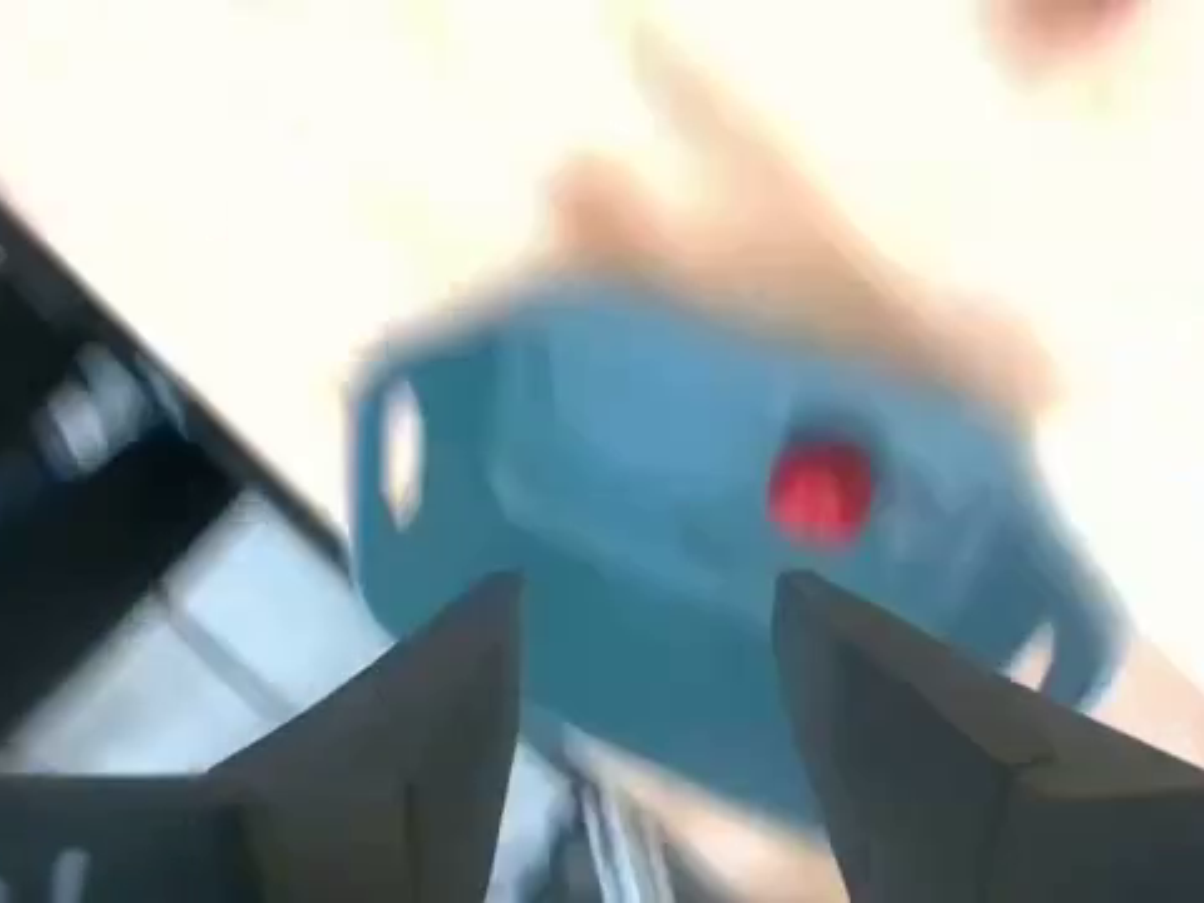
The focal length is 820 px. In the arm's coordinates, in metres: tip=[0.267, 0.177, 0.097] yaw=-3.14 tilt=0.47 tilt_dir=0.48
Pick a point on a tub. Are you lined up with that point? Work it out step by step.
Tub: at (716, 578)
Spot straight below the gripper: (810, 319)
Offset right in the image ~ -0.014 m
Offset up in the image ~ -0.082 m
Image right, in the arm's axes = (cos(yaw), sin(yaw)) = (cos(-3.14), sin(-3.14)) = (-1.000, -0.002)
Image up, in the arm's axes = (-sin(yaw), cos(yaw)) = (0.002, -1.000)
Move = offset right * image right + offset up * image up = -0.014 * (-1.000, -0.002) + (-0.082) * (0.002, -1.000) = (0.014, 0.082) m
Goal = tip + move = (0.267, 0.177) + (0.014, 0.082) = (0.281, 0.259) m
Distance to move = sqrt(0.014**2 + 0.082**2) = 0.083 m
Lined up (within 0.02 m)? 0.083 >= 0.02, so no
